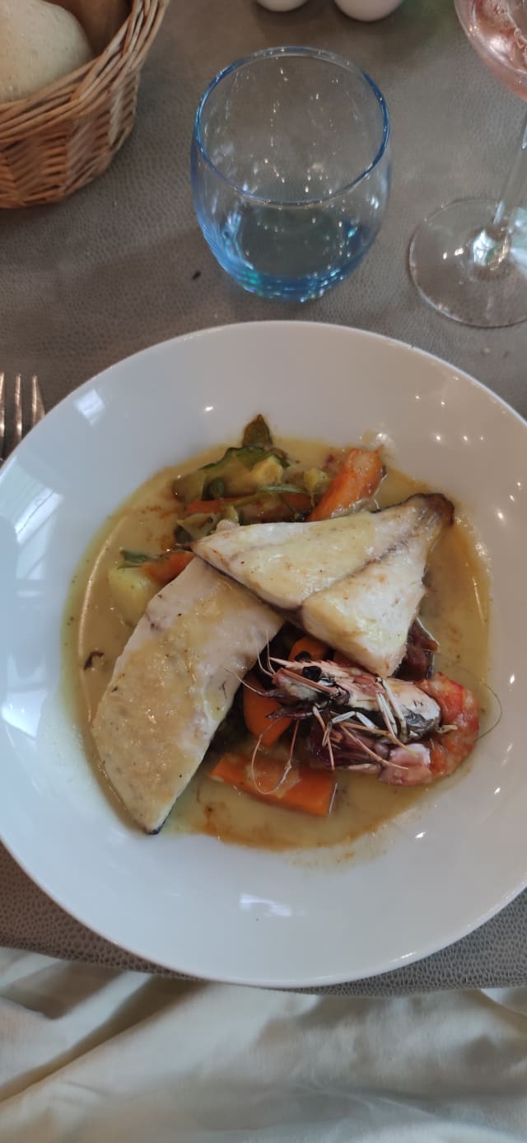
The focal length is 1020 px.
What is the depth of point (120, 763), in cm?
39.0
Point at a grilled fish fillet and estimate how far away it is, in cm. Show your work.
Location: (176, 688)
Edge pixels: (126, 807), (224, 578)
Apparent size = sqrt((224 - 126)**2 + (807 - 578)**2) = 249 px
Real size ~ 9.7 cm
Depth = focal length * real size / apparent size = 1020 * 9.7 / 249 = 39.7 cm
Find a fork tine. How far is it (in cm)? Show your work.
Location: (17, 412)
Edge pixels: (15, 447), (18, 372)
Apparent size = sqrt((18 - 15)**2 + (447 - 372)**2) = 75 px
Real size ~ 3.3 cm
Depth = focal length * real size / apparent size = 1020 * 3.3 / 75 = 44.9 cm
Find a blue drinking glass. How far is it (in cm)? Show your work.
Location: (291, 170)
Edge pixels: (285, 296), (296, 49)
Apparent size = sqrt((296 - 285)**2 + (296 - 49)**2) = 247 px
Real size ~ 11.9 cm
Depth = focal length * real size / apparent size = 1020 * 11.9 / 247 = 49.1 cm
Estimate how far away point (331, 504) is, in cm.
43.1
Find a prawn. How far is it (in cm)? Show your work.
Location: (379, 719)
Edge pixels: (271, 690), (473, 744)
Apparent size = sqrt((473 - 271)**2 + (744 - 690)**2) = 209 px
Real size ~ 8.0 cm
Depth = focal length * real size / apparent size = 1020 * 8.0 / 209 = 39.0 cm
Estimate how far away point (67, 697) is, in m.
0.410
